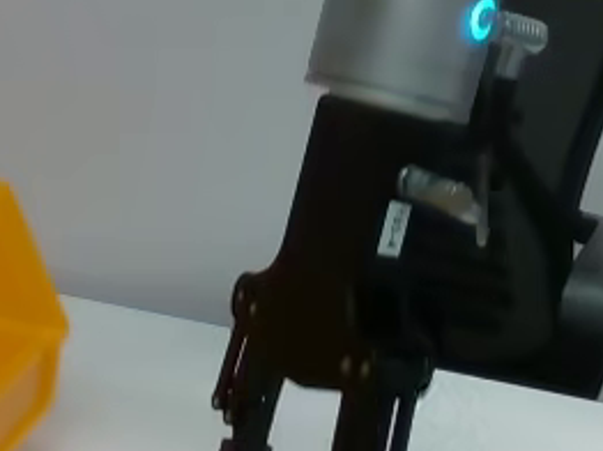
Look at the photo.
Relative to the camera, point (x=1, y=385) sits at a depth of 0.541 meters.
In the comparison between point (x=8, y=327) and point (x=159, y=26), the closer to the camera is point (x=8, y=327).
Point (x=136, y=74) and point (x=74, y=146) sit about 0.061 meters from each other.
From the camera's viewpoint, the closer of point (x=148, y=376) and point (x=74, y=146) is point (x=148, y=376).
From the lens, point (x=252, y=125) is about 0.858 meters away.
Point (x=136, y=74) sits 0.856 meters from the camera.
